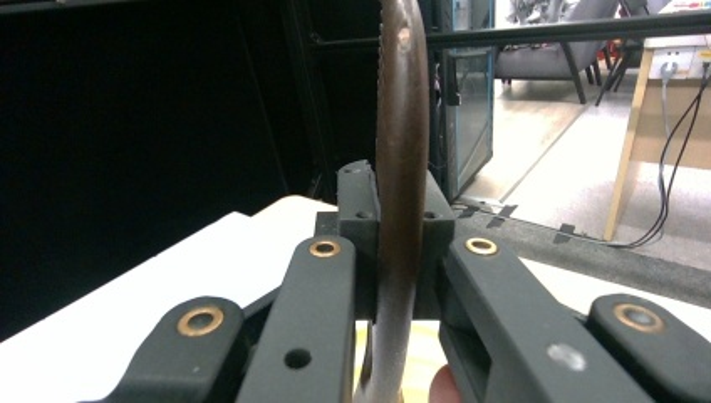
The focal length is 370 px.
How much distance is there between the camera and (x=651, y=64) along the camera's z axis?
1.05m

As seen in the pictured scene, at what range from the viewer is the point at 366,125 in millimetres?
1356

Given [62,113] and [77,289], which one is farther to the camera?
[77,289]

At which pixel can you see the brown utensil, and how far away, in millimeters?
[403,168], 70 millimeters

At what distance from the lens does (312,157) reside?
1.49 m

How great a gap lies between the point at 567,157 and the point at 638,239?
2.619ft

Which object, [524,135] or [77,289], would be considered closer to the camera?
[77,289]

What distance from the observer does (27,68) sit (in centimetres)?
80.5

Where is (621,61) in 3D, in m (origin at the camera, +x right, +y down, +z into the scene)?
(2.120, -1.114, 2.879)

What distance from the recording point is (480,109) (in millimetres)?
1820

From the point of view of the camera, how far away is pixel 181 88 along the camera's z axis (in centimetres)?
106.1

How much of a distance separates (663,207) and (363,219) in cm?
152.6

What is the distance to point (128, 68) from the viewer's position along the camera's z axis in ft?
3.10

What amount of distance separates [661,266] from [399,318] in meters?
1.57

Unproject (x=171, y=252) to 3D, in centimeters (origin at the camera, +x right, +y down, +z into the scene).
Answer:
(-23.5, 6.6, 46.7)

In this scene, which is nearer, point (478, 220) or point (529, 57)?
point (478, 220)

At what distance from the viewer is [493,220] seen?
1643mm

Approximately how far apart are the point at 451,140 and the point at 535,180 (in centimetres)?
66.0
